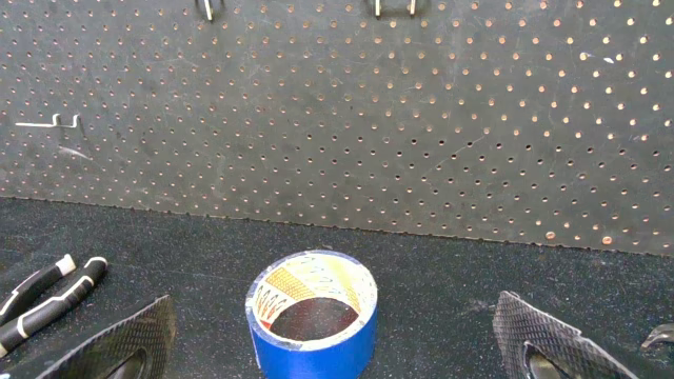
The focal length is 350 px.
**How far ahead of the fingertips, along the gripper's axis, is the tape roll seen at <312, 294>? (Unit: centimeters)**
13.8 centimeters

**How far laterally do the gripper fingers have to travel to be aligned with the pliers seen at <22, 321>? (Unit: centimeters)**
Left: 25.4 centimeters

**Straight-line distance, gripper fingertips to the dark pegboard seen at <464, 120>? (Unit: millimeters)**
261 millimeters

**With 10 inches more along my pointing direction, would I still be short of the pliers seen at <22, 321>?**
No

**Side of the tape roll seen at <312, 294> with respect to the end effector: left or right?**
Left

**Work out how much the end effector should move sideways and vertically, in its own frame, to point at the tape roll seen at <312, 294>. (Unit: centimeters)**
Left: 2.2 centimeters and down: 13.6 centimeters

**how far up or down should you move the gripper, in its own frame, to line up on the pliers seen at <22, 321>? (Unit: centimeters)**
Down: 14.8 centimeters

